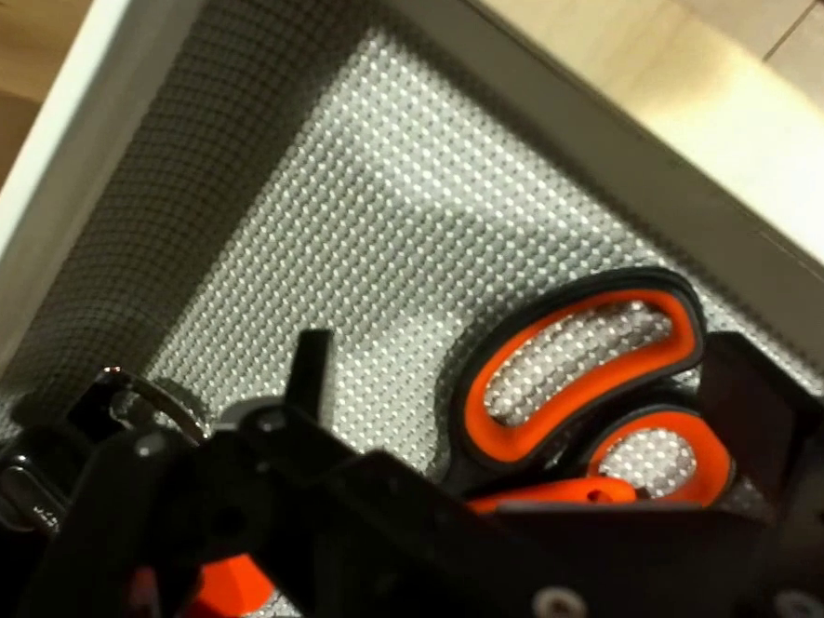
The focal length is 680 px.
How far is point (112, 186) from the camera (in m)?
0.214
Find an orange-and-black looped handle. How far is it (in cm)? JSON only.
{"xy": [498, 449], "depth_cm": 22.5}
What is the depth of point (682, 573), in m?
0.085
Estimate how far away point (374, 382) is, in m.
0.246
